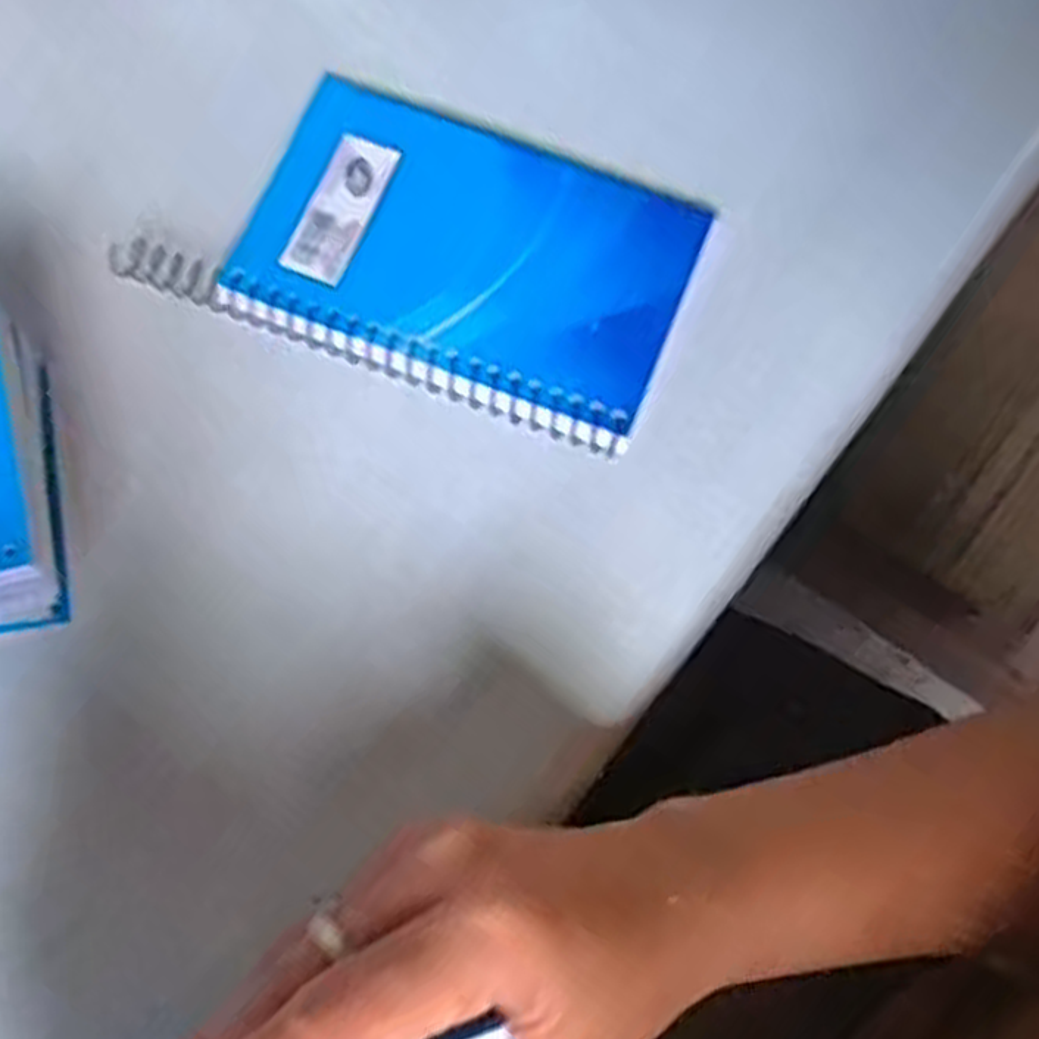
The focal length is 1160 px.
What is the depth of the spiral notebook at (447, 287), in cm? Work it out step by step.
Edges: (112, 248), (629, 441)
True span ≈ 16.6 cm
Span in pixels = √((629 − 112)² + (441 − 248)²) = 552 px
Distance = focal length × true span ÷ span in pixels = 1160 × 16.6 ÷ 552 = 34.9 cm
